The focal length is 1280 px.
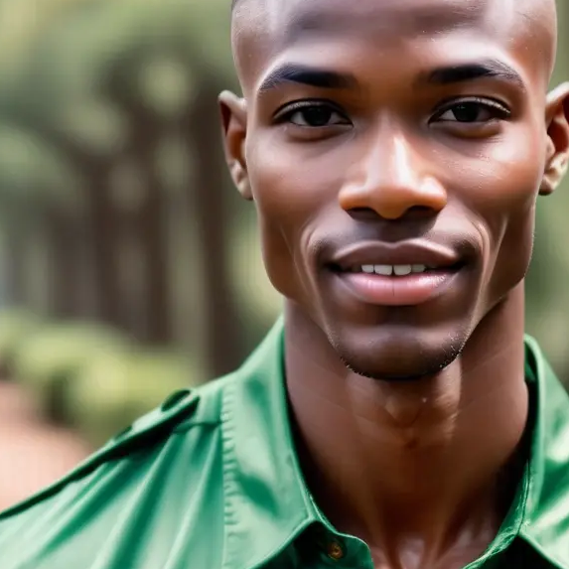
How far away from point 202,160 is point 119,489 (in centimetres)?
574

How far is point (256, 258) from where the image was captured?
24.0 ft

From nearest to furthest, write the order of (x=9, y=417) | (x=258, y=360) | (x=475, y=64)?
1. (x=475, y=64)
2. (x=258, y=360)
3. (x=9, y=417)

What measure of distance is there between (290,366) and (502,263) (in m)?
0.30

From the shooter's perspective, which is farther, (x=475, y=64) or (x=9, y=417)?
(x=9, y=417)

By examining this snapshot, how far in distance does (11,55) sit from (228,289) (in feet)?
5.54

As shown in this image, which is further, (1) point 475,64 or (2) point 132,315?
(2) point 132,315

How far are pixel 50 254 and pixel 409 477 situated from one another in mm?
6211

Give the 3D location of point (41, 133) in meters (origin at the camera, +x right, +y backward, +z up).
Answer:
(-1.36, -7.33, 0.84)

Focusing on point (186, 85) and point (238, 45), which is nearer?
point (238, 45)

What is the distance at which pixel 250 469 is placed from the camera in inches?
58.3

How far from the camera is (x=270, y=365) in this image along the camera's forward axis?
61.0 inches

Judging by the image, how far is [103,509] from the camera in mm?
1503

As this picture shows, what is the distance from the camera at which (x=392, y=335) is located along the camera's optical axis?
4.24ft

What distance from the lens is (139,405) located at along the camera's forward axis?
628cm

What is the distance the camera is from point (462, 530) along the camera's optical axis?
1480 mm

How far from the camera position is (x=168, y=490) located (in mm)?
1513

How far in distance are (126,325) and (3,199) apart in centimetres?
104

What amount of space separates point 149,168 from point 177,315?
90 centimetres

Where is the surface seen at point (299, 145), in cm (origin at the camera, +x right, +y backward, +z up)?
(2, -134, 14)

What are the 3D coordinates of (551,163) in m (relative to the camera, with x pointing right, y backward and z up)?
(0.31, -1.48, 0.14)

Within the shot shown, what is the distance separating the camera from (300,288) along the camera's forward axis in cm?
139

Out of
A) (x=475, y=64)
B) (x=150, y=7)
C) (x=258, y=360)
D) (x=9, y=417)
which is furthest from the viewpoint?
(x=9, y=417)
